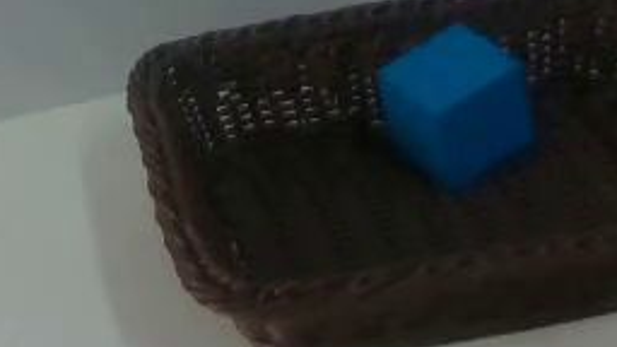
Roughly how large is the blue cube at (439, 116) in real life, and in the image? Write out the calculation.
Actual span ≈ 7.1 cm
Edges: (395, 145), (521, 65)
Span in the image = √((521 - 395)² + (145 - 65)²) = 149 px
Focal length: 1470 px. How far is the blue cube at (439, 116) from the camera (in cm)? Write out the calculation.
Distance from the camera = focal length × actual span / span in the image = 1470 × 7.1 / 149 = 70.0 cm
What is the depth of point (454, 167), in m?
0.701
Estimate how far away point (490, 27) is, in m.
0.743
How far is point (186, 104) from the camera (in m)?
0.729
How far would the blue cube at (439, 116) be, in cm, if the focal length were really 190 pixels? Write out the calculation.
Distance from the camera = focal length × actual span / span in the image = 190 × 7.1 / 149 = 9.1 cm
